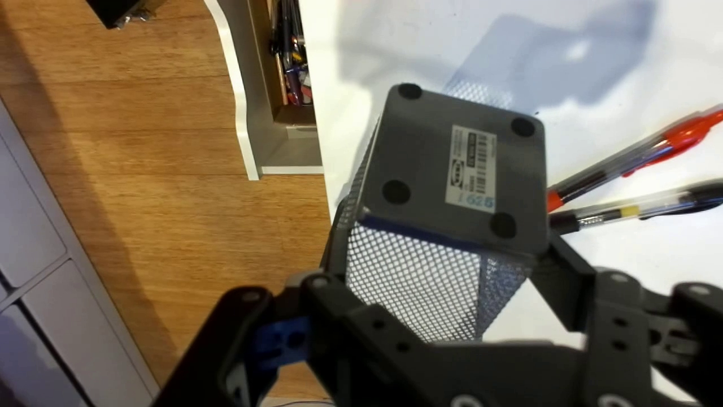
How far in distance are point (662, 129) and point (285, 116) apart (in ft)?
1.582

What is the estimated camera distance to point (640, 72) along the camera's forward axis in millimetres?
221

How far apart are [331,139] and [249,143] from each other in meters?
0.361

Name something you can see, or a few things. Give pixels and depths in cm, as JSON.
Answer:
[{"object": "grey basket", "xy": [429, 158], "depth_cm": 14.9}]

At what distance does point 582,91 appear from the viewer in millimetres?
231

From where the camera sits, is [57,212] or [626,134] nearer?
[626,134]

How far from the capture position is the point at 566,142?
0.811 ft

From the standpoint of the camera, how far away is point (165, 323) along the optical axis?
1.629 meters

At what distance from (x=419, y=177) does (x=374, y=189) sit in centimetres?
1.7

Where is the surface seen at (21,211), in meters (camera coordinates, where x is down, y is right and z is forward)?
(0.016, -1.070, 1.294)

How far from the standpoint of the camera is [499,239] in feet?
0.443

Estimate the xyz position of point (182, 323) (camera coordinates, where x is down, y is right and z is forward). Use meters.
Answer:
(0.455, -0.710, 1.611)

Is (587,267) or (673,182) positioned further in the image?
(673,182)

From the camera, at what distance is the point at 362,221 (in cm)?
13.6

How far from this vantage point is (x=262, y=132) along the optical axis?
625 mm

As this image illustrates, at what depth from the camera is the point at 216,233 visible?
52.63 inches

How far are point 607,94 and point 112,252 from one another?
1.628 meters

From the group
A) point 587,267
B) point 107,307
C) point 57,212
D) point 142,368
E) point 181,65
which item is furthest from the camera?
point 142,368
